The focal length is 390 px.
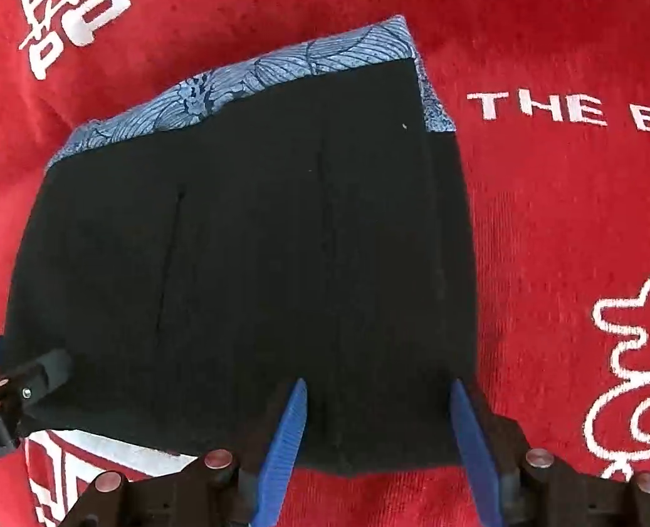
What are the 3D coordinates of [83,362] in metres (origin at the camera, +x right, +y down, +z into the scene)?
(-0.121, 0.046, 0.160)

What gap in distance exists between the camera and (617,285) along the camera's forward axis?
154 mm

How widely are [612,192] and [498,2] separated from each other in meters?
0.14

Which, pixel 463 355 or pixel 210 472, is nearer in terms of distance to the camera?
pixel 210 472

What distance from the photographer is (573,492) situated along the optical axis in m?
0.05

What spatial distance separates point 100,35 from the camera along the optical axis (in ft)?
0.74

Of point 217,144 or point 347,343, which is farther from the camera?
point 217,144

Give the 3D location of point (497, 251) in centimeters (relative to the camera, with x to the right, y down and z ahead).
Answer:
(8.6, -0.7, 18.1)

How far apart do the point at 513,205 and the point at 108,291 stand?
21.3 cm

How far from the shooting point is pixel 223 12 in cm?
21.8

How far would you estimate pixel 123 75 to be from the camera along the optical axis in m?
0.27

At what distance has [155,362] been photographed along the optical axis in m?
0.15

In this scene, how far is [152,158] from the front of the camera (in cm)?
19.0

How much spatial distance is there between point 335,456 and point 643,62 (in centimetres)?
32.0

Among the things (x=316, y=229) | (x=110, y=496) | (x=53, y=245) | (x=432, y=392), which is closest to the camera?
(x=110, y=496)

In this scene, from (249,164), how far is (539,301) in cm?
15.0

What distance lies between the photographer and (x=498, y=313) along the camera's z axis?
6.68 inches

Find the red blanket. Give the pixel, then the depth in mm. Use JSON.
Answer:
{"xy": [575, 250], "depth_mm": 168}
